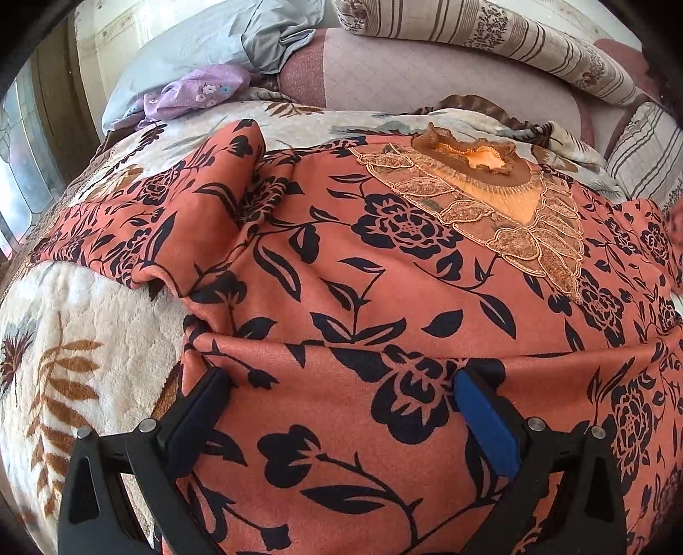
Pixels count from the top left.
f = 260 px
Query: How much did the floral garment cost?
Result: Can't tell from the photo
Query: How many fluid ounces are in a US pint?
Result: 16 fluid ounces
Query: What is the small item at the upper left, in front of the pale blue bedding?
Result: A crumpled purple cloth
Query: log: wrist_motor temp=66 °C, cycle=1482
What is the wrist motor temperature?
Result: 66 °C
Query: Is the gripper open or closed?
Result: The gripper is open.
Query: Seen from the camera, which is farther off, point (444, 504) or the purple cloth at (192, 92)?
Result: purple cloth at (192, 92)
